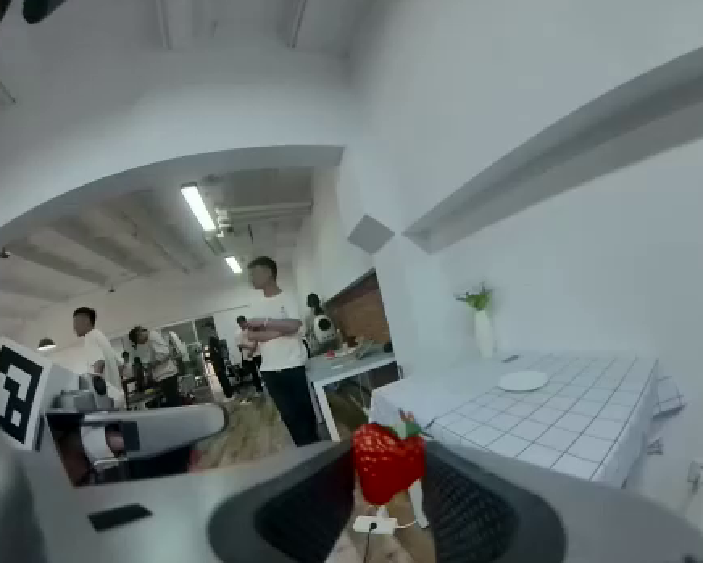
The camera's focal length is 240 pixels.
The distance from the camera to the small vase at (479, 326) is 0.98 m.
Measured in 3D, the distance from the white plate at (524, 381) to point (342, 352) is 1.96 m.
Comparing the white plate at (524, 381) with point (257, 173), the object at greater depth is point (257, 173).
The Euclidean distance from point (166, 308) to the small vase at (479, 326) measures 7.13 m.
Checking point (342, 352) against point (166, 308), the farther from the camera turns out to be point (166, 308).
